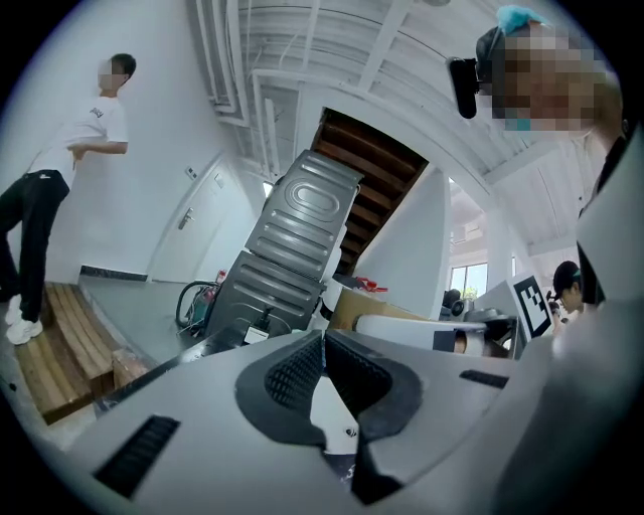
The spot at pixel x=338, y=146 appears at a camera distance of 1.49 m.
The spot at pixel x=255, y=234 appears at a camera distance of 0.80 m.
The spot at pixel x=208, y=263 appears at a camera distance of 2.53 m.
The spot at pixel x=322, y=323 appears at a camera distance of 1.40 m.
